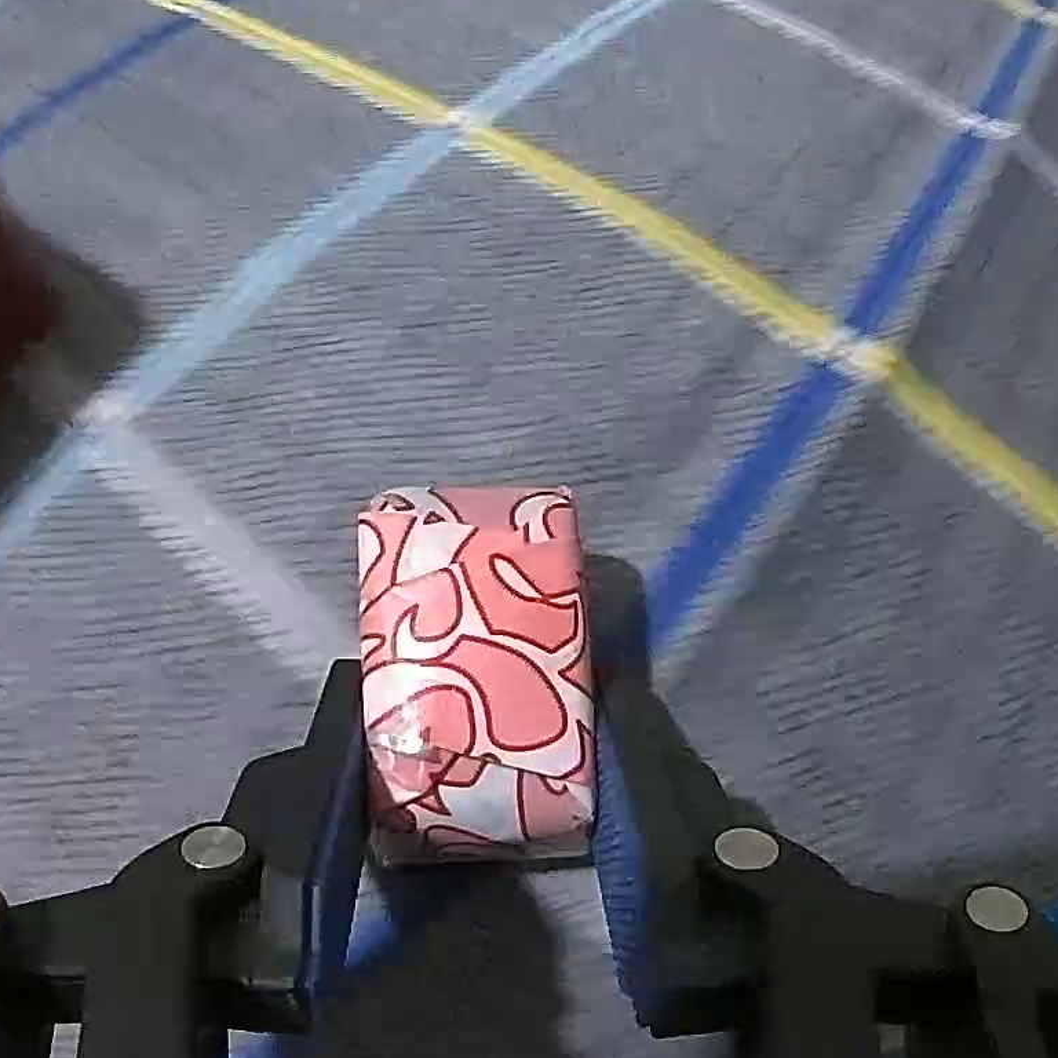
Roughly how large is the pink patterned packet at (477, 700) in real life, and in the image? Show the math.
Actual span ~ 5.1 cm
Endpoints: (468, 488), (484, 857)
Span in pixels = sqrt((484 - 468)**2 + (857 - 488)**2) = 369 px
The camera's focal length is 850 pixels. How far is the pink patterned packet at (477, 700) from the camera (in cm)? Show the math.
Distance = focal length * actual span / span in pixels = 850 * 5.1 / 369 = 11.7 cm
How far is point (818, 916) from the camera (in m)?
0.066
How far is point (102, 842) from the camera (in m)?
0.119
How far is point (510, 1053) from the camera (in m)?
0.103
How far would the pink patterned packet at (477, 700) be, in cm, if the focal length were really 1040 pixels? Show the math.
Distance = focal length * actual span / span in pixels = 1040 * 5.1 / 369 = 14.4 cm
